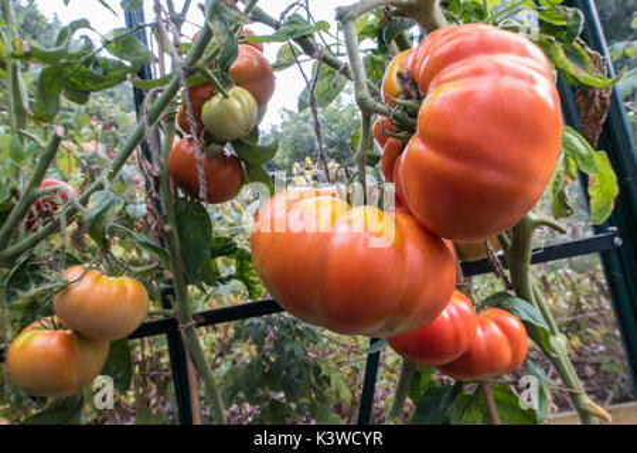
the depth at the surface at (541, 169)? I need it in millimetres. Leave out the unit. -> 233
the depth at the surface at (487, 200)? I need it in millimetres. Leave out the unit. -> 232
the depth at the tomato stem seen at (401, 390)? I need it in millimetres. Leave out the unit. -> 459
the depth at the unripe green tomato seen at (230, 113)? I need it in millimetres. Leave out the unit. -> 399
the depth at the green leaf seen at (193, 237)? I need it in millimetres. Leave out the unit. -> 456
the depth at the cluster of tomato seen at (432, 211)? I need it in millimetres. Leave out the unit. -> 243
